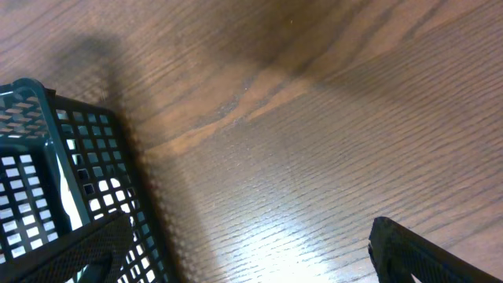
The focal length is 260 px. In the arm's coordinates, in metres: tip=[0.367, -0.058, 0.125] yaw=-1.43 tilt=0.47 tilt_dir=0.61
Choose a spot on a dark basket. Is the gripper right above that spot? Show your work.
Dark basket: pixel (56, 129)
Where the gripper would land: (283, 177)
Gap right in the picture ~ -0.149 m
Gap up in the picture ~ 0.039 m
Picture right, in the arm's axes = (cos(yaw), sin(yaw)) = (cos(-1.43), sin(-1.43)) = (0.140, -0.990)
Picture up, in the arm's axes = (-sin(yaw), cos(yaw)) = (0.990, 0.140)
Move = gap right * picture right + gap up * picture up = -0.149 * (0.140, -0.990) + 0.039 * (0.990, 0.140) = (0.018, 0.153) m
Goal = tip + move = (0.367, -0.058) + (0.018, 0.153) = (0.385, 0.095) m
Length of the move = sqrt(0.018**2 + 0.153**2) = 0.154 m
Lined up (within 0.02 m)? 0.154 >= 0.02, so no
